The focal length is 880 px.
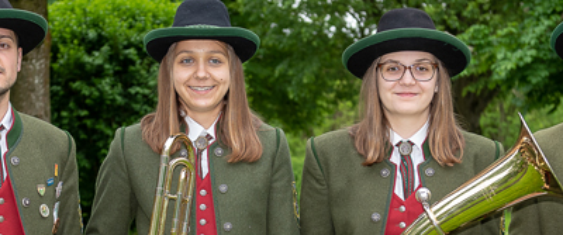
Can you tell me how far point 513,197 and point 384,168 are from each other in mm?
640

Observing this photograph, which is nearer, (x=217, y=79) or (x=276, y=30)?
(x=217, y=79)

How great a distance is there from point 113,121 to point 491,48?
9539mm

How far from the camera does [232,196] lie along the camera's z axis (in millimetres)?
3979

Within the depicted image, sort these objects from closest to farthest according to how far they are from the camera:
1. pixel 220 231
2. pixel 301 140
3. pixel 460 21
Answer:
pixel 220 231 → pixel 460 21 → pixel 301 140

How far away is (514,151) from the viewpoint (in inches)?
143

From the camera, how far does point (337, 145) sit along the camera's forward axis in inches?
164

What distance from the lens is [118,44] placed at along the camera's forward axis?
1267cm

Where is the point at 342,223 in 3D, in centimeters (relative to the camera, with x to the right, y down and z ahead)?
(28, 48, 404)

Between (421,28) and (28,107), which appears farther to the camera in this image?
(28,107)

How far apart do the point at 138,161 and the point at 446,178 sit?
1.40 metres

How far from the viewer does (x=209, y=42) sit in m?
4.11

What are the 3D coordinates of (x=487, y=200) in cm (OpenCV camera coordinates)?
(82, 33, 357)

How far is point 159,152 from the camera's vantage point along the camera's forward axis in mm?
4010

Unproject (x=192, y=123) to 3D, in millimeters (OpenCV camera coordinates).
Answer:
(-422, 26, 4108)

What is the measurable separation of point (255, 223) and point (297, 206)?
270 millimetres

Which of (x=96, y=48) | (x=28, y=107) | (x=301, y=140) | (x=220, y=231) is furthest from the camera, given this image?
(x=301, y=140)

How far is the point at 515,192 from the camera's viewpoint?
11.8ft

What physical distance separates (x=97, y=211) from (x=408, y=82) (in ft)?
5.14

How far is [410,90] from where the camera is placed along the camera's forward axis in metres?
4.04

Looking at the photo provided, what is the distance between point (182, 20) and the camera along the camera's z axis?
162 inches

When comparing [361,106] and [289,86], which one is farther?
[289,86]

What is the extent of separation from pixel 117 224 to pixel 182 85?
727mm
